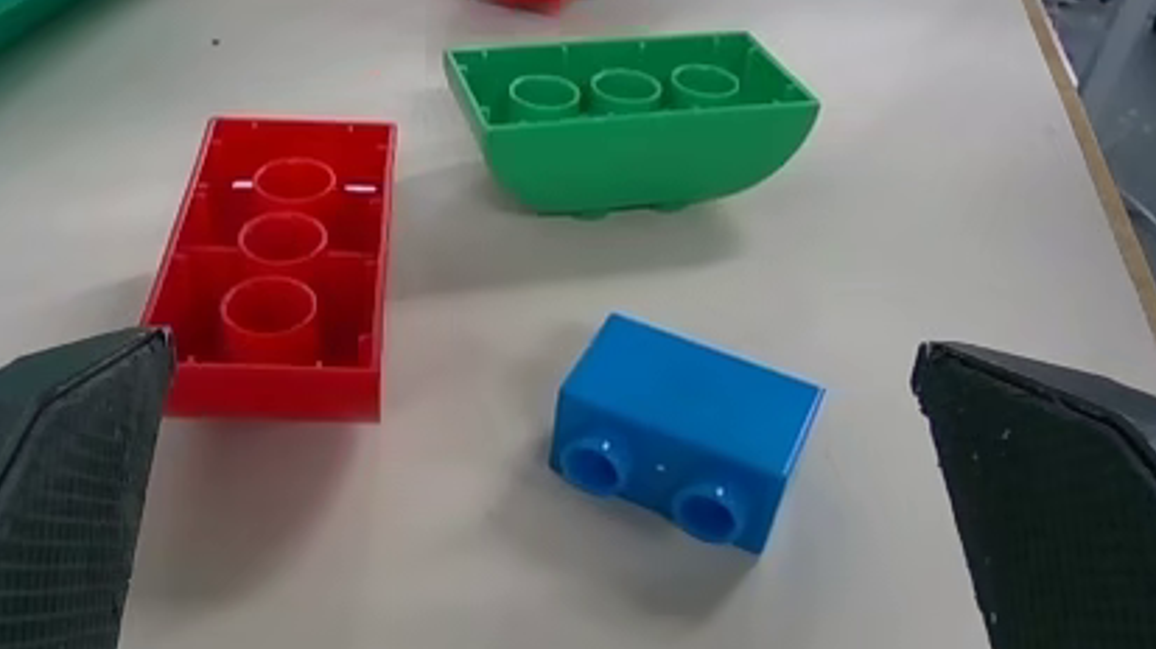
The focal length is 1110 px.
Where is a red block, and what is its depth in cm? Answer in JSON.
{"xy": [267, 292], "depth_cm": 15.2}
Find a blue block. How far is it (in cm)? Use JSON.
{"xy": [678, 426], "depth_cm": 14.3}
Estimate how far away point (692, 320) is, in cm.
18.5
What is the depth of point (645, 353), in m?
0.15
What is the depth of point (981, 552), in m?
0.09
